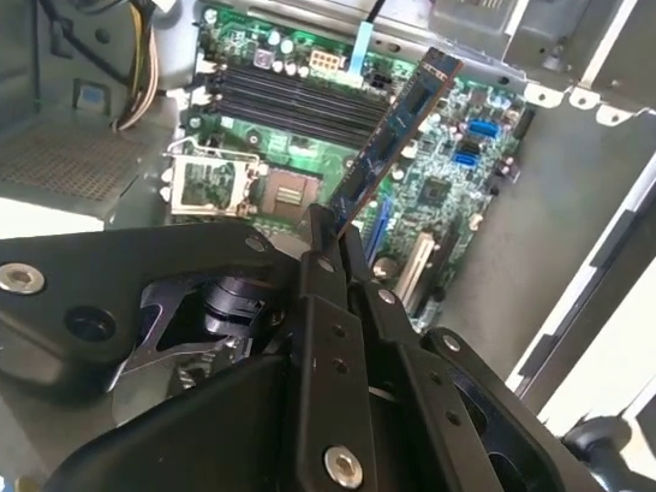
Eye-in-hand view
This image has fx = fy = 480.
(1) Which sits in front relative to the camera, pixel <417, 324> or pixel <206, 268>?
Solution: pixel <206, 268>
(2) What distance separates pixel <351, 405> from the camera? I need it in centimeters. No need to be exact. Number only.
Solution: 7
(3) Which would the camera see as farther away: pixel <387, 147> or pixel <407, 40>?
Solution: pixel <407, 40>
(4) Estimate the true distance between pixel <351, 405> and pixel <254, 270>. I need it in centimeters. No need to be exact. Number only.
Solution: 4
(5) Camera distance of pixel <224, 437>? I need it in centimeters. No need to be exact. Number only.
Solution: 7
(6) How far into the scene is pixel <254, 270>, counting from the camera? I need it in centimeters. No need to be exact. Number only.
Solution: 11
(7) Please estimate how far pixel <417, 324> lies from pixel <224, 437>. I need it in centimeters. No need to be exact. Number only.
Solution: 39
